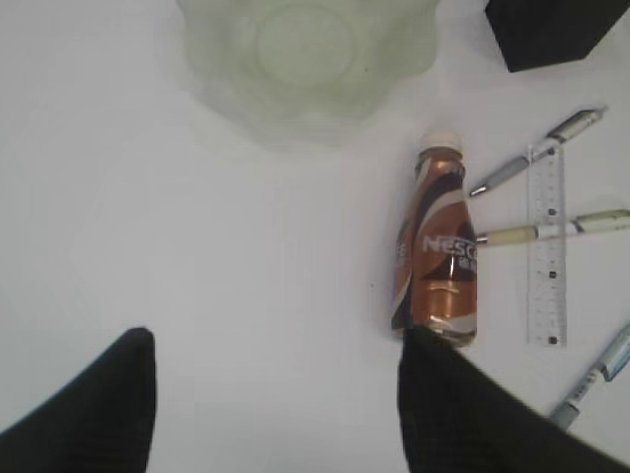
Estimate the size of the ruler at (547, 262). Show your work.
Physical size ~ 16.7 cm
Opposite edges: (546, 138), (548, 346)
Size in pixels = sqrt((548 - 546)**2 + (346 - 138)**2) = 208 px
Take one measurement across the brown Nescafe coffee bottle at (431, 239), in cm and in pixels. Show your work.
Physical size ~ 5.3 cm
Opposite edges: (397, 239), (475, 239)
Size in pixels = 475 - 397 = 78 px
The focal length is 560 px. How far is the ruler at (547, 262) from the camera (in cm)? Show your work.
Distance from the camera = focal length * physical size / size in pixels = 560 * 16.7 / 208 = 45.0 cm
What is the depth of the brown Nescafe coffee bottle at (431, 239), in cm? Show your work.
Distance from the camera = focal length * physical size / size in pixels = 560 * 5.3 / 78 = 38.1 cm
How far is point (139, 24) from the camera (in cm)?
52.1
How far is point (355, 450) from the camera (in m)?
0.398
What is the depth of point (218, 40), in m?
0.488
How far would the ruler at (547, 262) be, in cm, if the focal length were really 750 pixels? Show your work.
Distance from the camera = focal length * physical size / size in pixels = 750 * 16.7 / 208 = 60.2 cm
